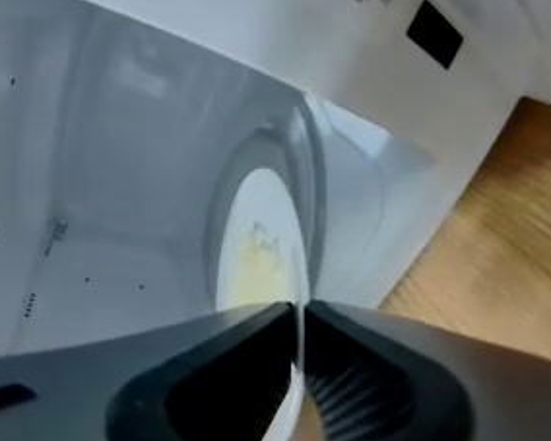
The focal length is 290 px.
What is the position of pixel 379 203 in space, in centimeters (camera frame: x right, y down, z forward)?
(4.8, -0.7, 13.1)

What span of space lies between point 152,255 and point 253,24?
342 mm

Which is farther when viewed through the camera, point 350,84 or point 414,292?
point 414,292

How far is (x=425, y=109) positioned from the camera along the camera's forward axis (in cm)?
8.5

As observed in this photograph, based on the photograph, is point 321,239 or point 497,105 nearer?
point 497,105

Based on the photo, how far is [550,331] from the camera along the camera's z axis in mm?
96

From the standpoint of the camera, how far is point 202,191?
328 mm

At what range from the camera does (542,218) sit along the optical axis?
10.3cm

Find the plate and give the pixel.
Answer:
[257, 237]

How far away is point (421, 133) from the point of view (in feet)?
0.300

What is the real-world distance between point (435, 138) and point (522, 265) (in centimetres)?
7.7

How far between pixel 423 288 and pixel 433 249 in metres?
0.022

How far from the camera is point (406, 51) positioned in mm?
69

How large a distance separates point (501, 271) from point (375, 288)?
6.3cm

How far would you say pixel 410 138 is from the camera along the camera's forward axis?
9.2 cm

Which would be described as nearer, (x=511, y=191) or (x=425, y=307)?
(x=511, y=191)

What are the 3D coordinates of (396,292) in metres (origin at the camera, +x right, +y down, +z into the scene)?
(0.071, 0.045, 0.167)

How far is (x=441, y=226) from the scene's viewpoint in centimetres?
14.7
